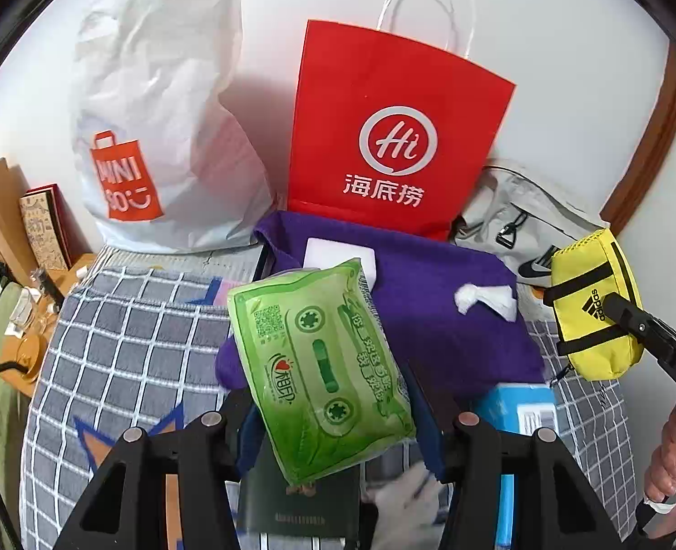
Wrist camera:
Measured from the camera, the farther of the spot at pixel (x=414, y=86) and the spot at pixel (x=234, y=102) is the spot at pixel (x=234, y=102).
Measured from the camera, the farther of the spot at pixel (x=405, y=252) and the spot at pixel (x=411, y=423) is the spot at pixel (x=405, y=252).
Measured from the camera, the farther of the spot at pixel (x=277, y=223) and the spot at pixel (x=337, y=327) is the spot at pixel (x=277, y=223).
